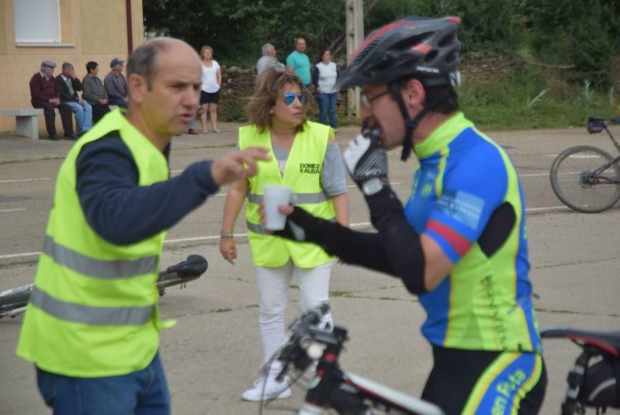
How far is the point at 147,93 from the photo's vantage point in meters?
2.95

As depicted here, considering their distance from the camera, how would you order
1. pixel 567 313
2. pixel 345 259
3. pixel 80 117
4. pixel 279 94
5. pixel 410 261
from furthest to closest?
pixel 80 117 > pixel 567 313 > pixel 279 94 > pixel 345 259 > pixel 410 261

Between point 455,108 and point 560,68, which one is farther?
point 560,68

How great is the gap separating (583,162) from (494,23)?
2295cm

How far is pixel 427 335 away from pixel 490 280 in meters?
0.29

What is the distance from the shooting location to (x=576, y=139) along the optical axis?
70.1 feet

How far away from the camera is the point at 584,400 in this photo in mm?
3098

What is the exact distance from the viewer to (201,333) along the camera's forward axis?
6.58 metres

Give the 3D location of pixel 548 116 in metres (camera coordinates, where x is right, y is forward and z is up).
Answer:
(6.80, 26.34, 2.59)

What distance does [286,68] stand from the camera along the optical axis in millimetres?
5789

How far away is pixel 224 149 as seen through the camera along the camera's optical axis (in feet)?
62.1

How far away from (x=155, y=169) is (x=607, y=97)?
27066 mm

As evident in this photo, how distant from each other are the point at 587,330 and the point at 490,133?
2057cm

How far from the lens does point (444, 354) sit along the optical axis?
277 cm

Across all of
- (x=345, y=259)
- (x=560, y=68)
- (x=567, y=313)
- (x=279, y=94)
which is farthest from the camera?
(x=560, y=68)

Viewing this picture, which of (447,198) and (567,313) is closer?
(447,198)

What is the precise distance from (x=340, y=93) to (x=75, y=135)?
7630 millimetres

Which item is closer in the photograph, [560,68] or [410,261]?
[410,261]

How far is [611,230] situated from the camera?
34.2ft

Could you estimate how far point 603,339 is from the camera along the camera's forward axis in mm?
3057

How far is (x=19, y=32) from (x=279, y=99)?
59.7 ft

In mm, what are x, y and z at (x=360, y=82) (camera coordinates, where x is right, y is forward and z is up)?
(151, 2756, 372)

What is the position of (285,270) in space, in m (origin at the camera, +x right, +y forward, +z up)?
(-0.14, 5.41, -0.37)
